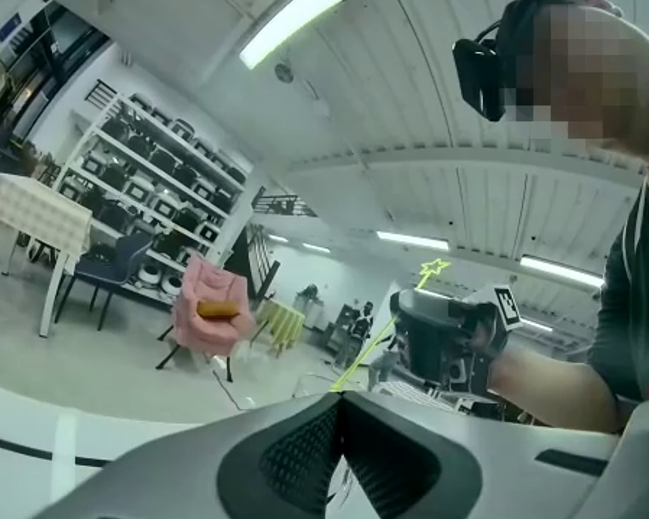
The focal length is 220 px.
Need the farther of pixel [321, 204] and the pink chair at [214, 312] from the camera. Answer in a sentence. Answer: Between the pink chair at [214, 312] and pixel [321, 204], the one that lies farther from the camera is pixel [321, 204].
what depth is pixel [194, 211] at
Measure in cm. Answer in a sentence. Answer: Pixel [194, 211] has a depth from the camera of 268.9 centimeters.
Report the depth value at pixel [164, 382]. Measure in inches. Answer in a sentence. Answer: Along the camera's viewing axis, pixel [164, 382] is 47.5 inches out.
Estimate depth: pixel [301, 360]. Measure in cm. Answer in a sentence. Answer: In camera coordinates, pixel [301, 360] has a depth of 340.9 centimeters.
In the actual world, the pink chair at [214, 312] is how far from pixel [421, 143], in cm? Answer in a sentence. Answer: The 3D distance between the pink chair at [214, 312] and pixel [421, 143] comes to 266.1 centimeters.
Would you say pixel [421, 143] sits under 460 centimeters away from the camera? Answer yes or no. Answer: Yes.
